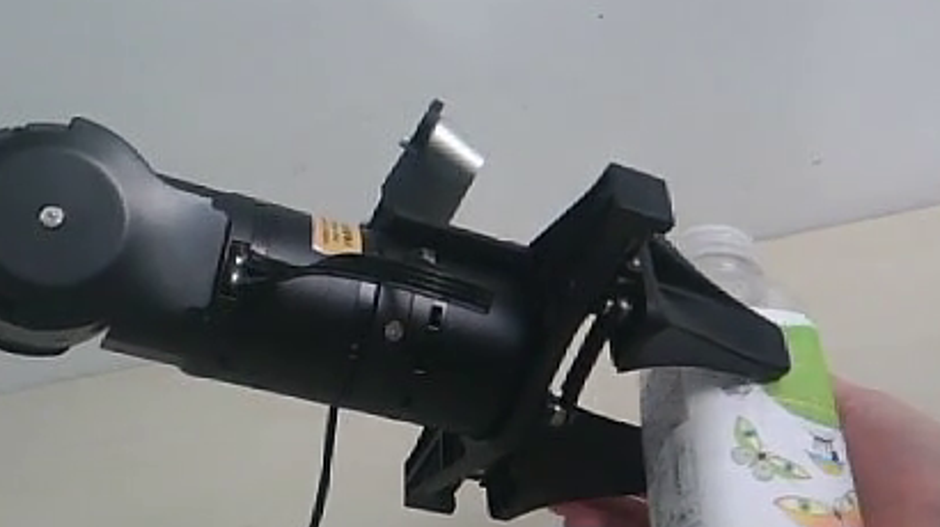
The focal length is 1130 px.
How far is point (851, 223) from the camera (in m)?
0.687
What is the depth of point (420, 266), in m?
0.350
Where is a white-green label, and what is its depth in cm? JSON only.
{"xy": [760, 486], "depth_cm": 32.2}
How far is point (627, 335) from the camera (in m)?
0.346
